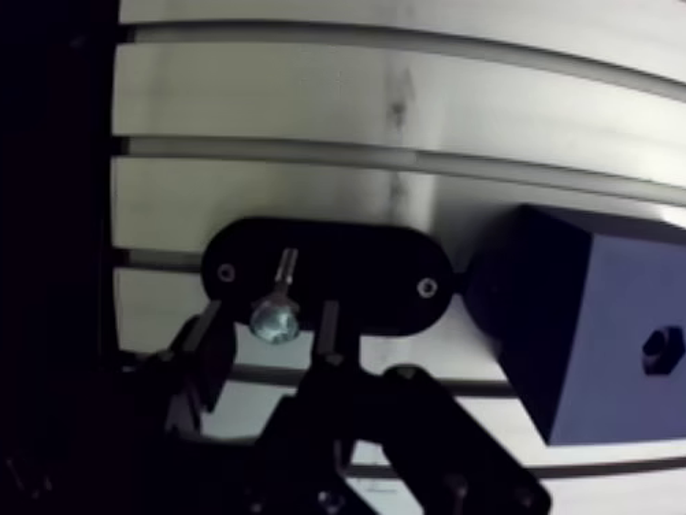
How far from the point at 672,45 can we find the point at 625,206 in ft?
0.267

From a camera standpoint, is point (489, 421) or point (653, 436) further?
point (489, 421)

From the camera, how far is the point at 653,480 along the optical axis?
24.5cm

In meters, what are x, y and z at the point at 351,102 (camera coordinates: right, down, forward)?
(0.003, -0.062, 0.205)

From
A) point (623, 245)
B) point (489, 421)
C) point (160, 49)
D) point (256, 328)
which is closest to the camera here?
point (623, 245)

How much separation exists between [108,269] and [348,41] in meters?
0.146

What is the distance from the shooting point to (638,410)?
15.7cm

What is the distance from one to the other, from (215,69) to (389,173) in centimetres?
8.4

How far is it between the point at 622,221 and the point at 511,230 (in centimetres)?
4.8

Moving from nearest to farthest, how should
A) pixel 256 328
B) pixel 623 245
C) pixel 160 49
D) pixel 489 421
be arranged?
pixel 623 245 < pixel 256 328 < pixel 160 49 < pixel 489 421

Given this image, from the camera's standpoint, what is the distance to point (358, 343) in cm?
15.1

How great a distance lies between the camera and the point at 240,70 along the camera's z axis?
0.203m

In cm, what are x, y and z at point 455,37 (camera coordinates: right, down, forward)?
(4.6, -9.2, 20.3)

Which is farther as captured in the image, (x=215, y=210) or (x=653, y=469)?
(x=653, y=469)

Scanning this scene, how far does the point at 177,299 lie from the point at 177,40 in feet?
0.375

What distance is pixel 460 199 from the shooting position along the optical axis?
213 millimetres

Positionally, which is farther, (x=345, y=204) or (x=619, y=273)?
(x=345, y=204)

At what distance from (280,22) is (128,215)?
0.105 metres

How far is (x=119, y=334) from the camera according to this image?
0.230 m

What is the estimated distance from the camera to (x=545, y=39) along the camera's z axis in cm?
19.6

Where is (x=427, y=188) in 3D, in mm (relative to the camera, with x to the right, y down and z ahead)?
(35, -28, 212)

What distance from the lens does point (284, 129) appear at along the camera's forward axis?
20.8cm

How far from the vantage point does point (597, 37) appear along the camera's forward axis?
7.65 inches
